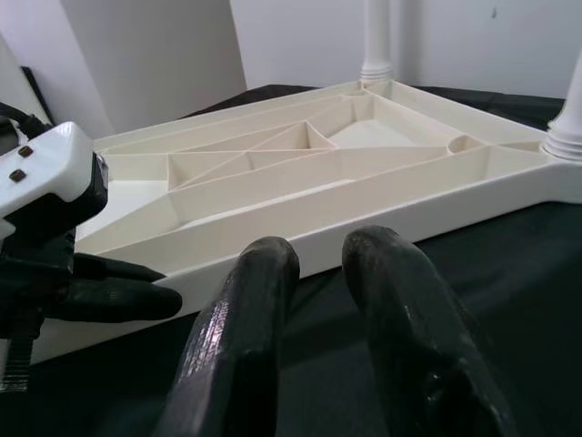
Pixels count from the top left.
3D distance between the point at (492, 28) and the point at (89, 317) (centimetres) = 55.0
the point at (248, 272) z-depth (centimetres) = 7.2
farther target (the point at (492, 28), the point at (363, 87)) = point at (363, 87)
the point at (363, 87) → the point at (61, 173) length (centimetres) = 50.4
distance from camera to the point at (367, 94) (centimetres) = 54.7
